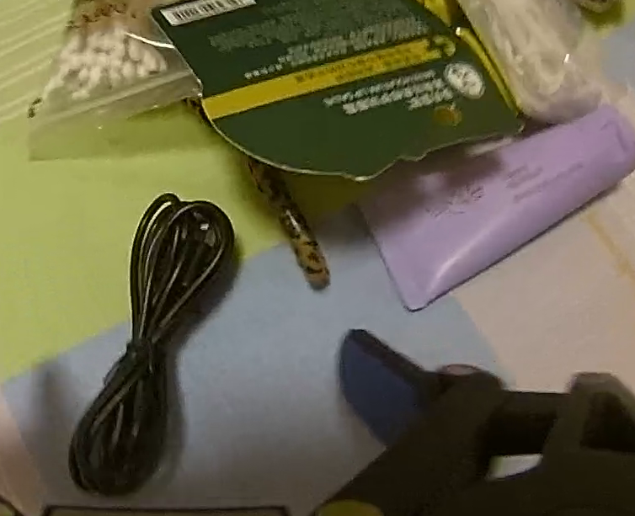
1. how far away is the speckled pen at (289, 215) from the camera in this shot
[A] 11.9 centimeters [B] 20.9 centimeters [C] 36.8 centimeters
B
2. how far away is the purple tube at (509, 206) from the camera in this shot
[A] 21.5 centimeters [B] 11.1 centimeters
A
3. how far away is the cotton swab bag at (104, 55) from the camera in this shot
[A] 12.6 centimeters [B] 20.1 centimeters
B
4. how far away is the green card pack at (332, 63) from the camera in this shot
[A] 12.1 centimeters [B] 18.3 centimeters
B
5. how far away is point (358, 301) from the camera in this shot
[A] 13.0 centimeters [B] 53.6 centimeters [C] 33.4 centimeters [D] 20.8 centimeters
D
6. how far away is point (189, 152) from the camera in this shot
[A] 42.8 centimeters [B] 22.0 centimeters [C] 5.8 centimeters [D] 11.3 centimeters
B
